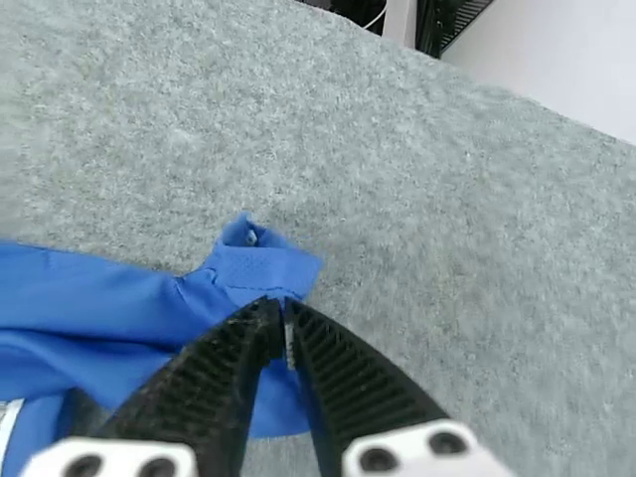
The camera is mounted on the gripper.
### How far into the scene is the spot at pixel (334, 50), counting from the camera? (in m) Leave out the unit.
0.282

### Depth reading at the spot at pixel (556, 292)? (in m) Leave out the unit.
0.287

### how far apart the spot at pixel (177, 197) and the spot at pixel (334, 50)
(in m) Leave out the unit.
0.134

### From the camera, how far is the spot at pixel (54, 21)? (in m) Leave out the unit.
0.247

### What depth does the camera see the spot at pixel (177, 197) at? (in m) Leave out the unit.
0.242

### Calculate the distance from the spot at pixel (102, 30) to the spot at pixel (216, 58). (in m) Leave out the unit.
0.063

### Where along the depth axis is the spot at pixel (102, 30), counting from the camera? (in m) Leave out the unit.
0.252

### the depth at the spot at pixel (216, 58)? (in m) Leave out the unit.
0.263

